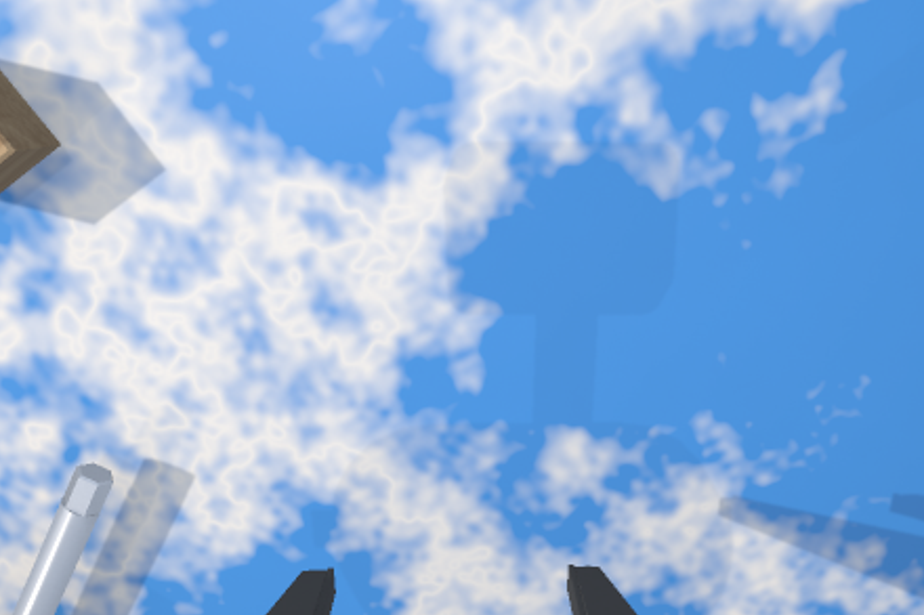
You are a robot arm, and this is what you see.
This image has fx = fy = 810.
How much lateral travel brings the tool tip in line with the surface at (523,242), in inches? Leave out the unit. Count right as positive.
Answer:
0.7
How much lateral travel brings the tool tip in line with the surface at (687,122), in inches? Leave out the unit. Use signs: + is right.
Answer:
2.1
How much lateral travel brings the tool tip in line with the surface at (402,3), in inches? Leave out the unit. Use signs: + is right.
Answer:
-0.4
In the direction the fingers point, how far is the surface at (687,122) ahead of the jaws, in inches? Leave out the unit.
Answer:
3.0
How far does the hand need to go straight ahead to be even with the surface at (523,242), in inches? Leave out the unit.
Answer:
3.0
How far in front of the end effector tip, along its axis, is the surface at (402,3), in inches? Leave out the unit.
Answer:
3.0
